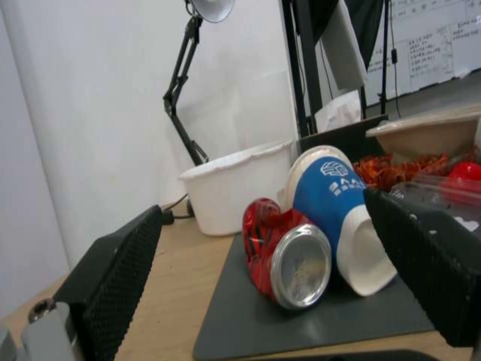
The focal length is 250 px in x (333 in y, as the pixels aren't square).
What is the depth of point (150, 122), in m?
0.813
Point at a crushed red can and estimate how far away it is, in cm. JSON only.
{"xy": [288, 251], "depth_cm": 18.9}
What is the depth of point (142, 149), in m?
0.831
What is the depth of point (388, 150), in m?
0.445
